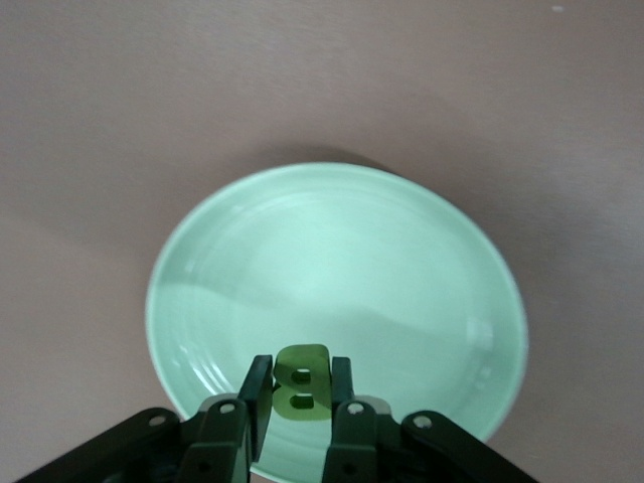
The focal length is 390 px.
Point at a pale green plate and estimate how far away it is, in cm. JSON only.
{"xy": [345, 257], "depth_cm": 21.2}
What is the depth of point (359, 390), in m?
0.24
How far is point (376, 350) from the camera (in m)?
0.23
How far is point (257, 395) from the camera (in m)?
0.13
